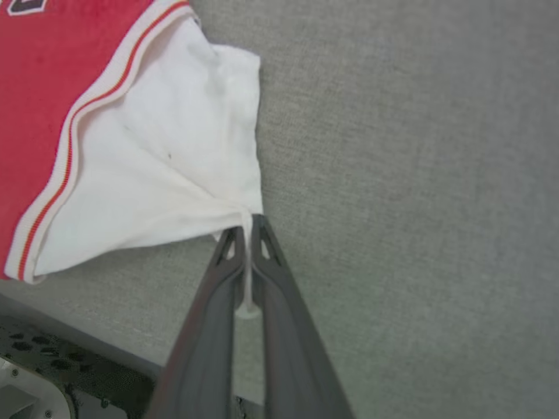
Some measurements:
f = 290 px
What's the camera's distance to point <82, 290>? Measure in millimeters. Roughly 127 millimeters from the viewpoint.
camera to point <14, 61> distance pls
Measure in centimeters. It's 12.9 centimeters away.
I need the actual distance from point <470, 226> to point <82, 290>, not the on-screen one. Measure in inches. Around 7.4 inches, point to point.
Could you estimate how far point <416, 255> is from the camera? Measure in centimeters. 13.9 centimeters.
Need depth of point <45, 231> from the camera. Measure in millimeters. Somewhere near 120 millimeters.
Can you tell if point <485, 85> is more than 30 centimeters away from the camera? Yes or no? no
